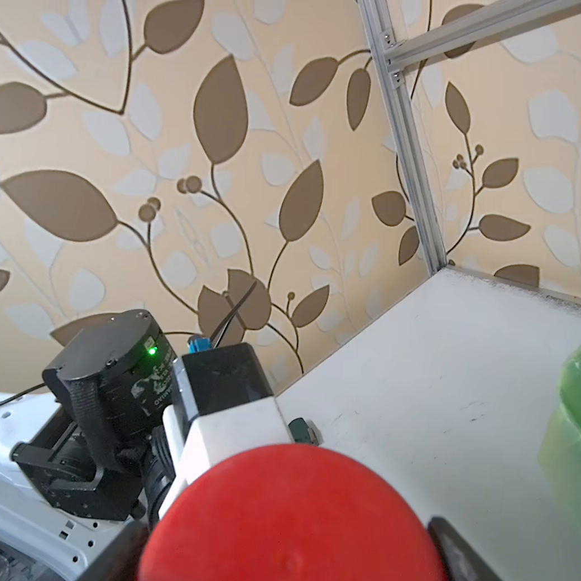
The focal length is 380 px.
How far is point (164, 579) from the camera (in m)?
0.075
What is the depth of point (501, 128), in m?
0.606
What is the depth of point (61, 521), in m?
0.416
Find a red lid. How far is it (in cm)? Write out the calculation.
Location: (293, 568)
Edge pixels: (142, 557), (439, 556)
Size in the image = √((439 - 142)² + (557 - 556)²) = 297 px
Physical size ≈ 6.2 cm
Distance from the camera = focal length · physical size / size in the image = 380 · 6.2 / 297 = 7.9 cm
